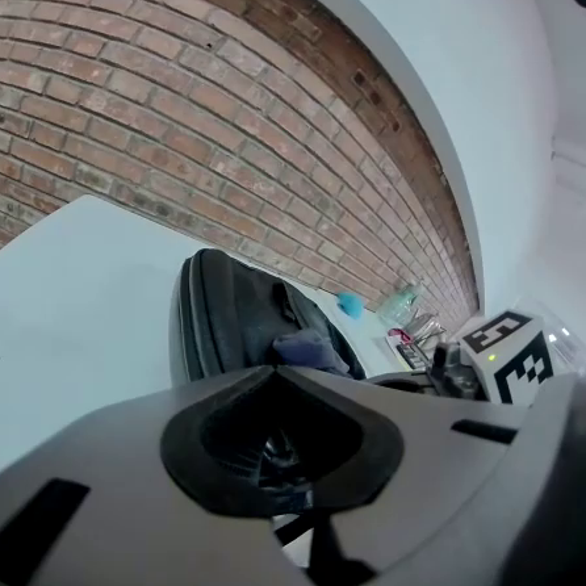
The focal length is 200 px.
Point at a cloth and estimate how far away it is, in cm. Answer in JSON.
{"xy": [312, 350], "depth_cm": 17.5}
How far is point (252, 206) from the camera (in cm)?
53.0
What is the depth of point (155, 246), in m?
0.412
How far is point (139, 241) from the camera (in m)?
0.388
